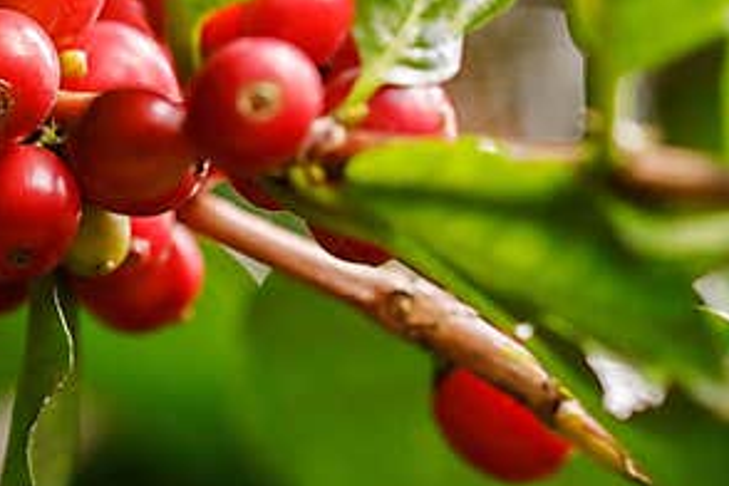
**Question:** Tell me the distance from the viewpoint to the stem of berry at [415, 318]. A rough figure will do. Answer in a sentence.
**Answer:** From the viewpoint of this photo, the stem of berry at [415, 318] is 12 in away.

**Question:** If I'm looking through this camera, how far away is the surface at [239, 117]? A rough figure will do. Answer in a sentence.
**Answer:** In camera coordinates, the surface at [239, 117] has a depth of 11 in.

**Question:** From the camera, how far is the surface at [140, 127]? A rough figure will do. Answer in a sentence.
**Answer:** The photo places the surface at [140, 127] at a depth of 11 in.

